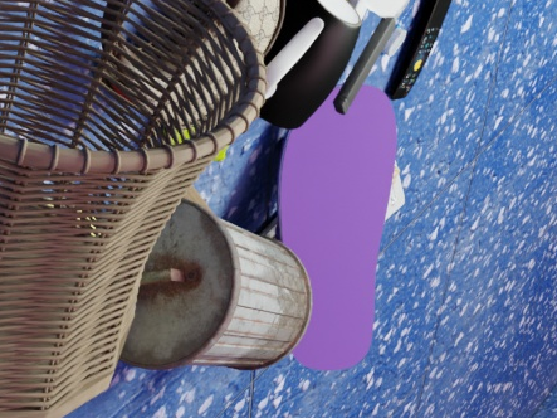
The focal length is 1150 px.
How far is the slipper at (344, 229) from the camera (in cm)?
110.6
